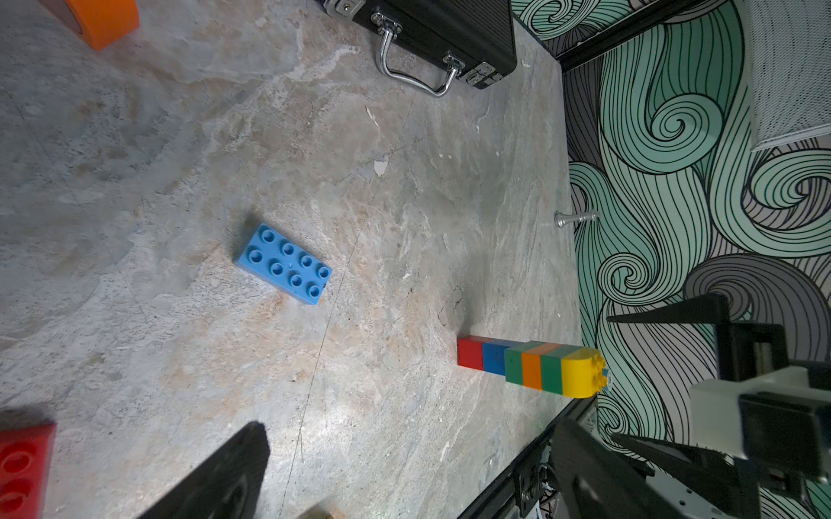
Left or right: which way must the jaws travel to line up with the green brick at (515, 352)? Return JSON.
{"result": "right"}
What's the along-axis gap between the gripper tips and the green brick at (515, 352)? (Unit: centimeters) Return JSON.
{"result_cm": 16.9}
